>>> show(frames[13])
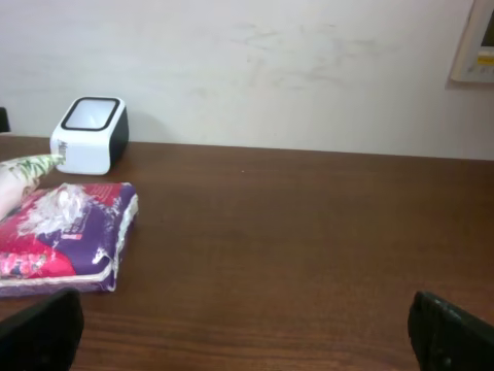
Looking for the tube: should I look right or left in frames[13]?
left

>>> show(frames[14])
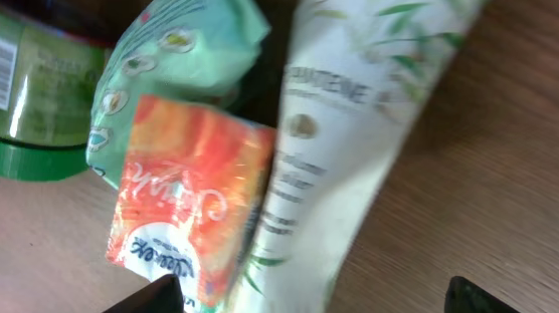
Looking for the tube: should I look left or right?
right

